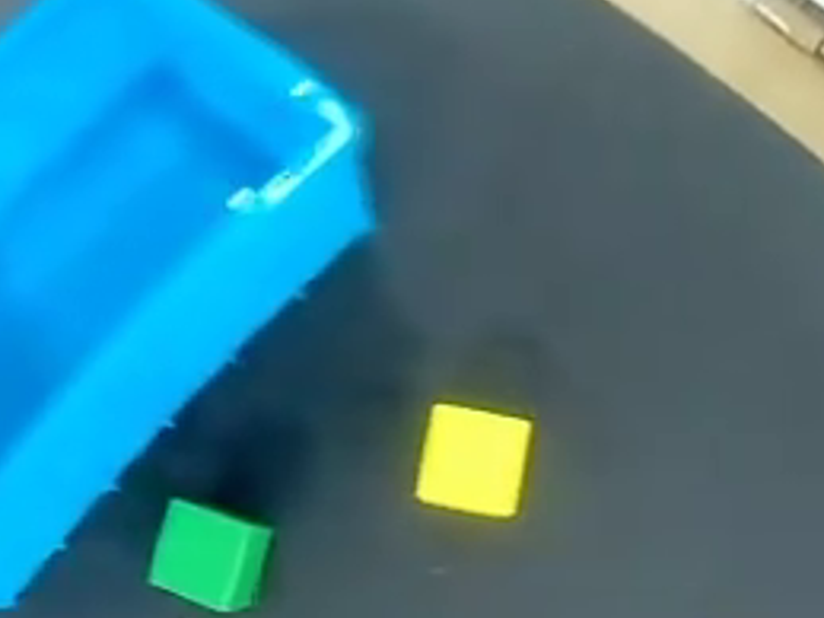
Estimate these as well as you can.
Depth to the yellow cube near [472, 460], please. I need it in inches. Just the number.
8.1
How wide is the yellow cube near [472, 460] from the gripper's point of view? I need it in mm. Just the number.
34
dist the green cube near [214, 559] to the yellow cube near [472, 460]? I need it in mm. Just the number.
89
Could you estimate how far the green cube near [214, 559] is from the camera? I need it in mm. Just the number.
202
